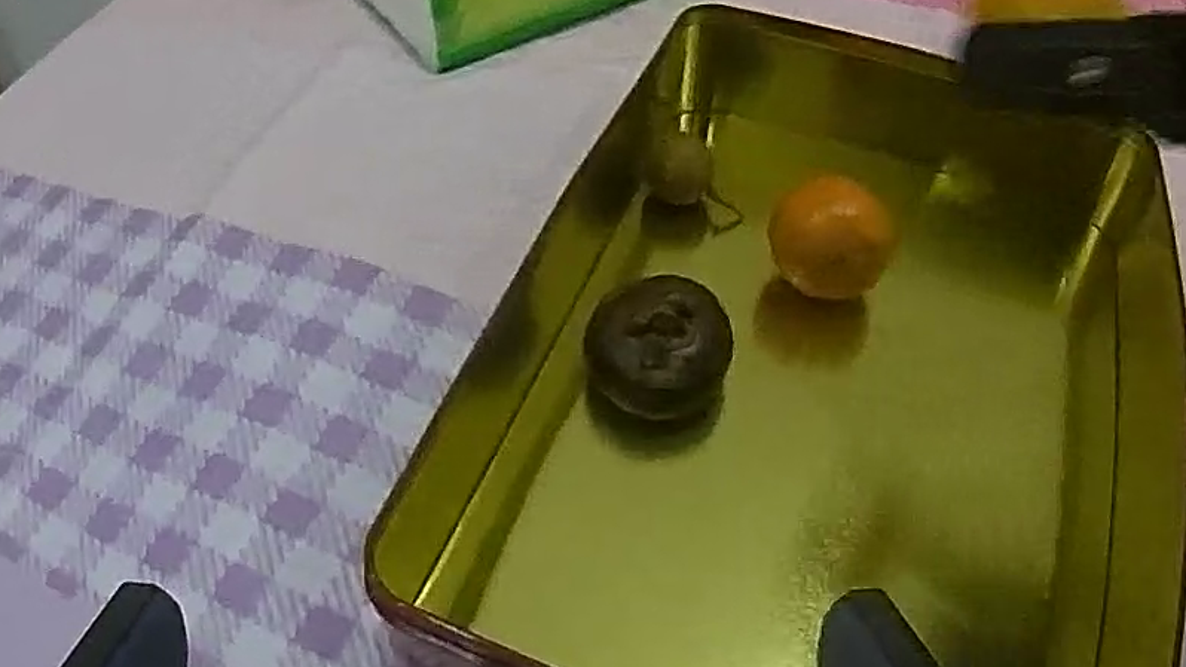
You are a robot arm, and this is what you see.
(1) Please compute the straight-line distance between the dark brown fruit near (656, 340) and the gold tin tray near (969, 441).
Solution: About 3.9in
